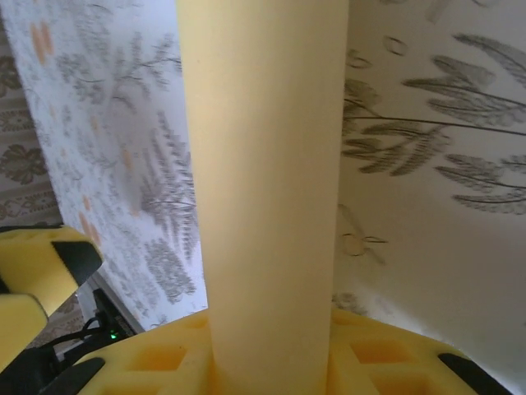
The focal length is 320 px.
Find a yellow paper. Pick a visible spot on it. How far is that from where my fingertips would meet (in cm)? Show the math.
Where the fingertips would meet: at (269, 319), depth ≈ 9.3 cm
Yellow paper: at (264, 61), depth ≈ 4.4 cm
Forward = object depth − fingertip depth = 4.4 − 9.3 = -4.9 cm
Right of the fingertips ≈ -0.1 cm
Down from the fingertips ≈ -5.4 cm
Straight-line distance = √(forward² + right² + down²) = √((-4.9)² + (-0.1)² + (-5.4)²) = 7.3 cm
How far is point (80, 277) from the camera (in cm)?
17.5
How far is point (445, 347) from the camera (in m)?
0.065
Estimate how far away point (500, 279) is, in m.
0.074
